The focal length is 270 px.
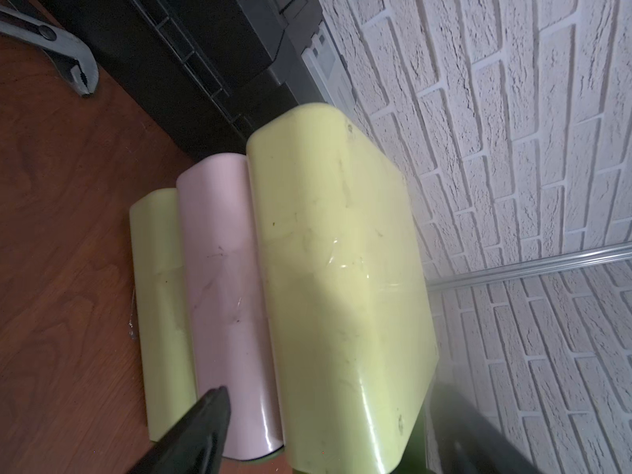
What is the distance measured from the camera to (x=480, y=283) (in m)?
0.782

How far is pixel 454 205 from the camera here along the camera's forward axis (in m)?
0.644

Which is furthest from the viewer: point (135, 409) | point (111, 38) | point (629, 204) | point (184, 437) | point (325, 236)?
point (629, 204)

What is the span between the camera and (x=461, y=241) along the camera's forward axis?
0.725 metres

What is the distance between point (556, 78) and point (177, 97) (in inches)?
22.66

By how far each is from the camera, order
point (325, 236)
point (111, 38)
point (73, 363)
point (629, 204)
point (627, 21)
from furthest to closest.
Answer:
point (629, 204) > point (627, 21) > point (111, 38) > point (73, 363) > point (325, 236)

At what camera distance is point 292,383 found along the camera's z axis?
0.500 ft

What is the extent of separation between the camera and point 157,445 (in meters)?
0.068

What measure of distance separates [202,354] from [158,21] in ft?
0.853

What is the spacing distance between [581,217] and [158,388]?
87.2 cm

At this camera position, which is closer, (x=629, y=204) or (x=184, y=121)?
(x=184, y=121)

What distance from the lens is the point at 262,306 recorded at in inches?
7.03

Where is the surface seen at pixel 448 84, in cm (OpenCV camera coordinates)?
(24.2, -25.7, 46.8)

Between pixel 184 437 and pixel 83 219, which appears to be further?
pixel 83 219

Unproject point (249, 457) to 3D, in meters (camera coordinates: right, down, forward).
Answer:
(-0.040, 0.126, 0.163)

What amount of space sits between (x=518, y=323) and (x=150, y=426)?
829 mm

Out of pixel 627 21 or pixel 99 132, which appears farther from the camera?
pixel 627 21

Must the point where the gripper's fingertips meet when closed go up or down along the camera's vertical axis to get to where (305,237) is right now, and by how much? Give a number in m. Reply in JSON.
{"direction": "up", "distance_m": 0.051}

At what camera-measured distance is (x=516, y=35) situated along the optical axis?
40.2 cm

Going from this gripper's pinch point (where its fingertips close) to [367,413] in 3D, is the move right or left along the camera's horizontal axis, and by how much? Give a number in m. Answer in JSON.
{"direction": "right", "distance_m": 0.021}

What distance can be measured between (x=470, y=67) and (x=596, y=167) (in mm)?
346

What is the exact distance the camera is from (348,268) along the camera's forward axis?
0.148 metres

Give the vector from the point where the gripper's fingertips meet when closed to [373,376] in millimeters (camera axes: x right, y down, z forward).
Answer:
(25, 19, 47)

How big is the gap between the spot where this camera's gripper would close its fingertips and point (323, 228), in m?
0.079

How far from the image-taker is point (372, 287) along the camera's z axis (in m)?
0.153

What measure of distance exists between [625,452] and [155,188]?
0.913 meters

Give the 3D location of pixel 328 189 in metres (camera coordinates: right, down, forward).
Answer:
(0.008, -0.025, 0.153)
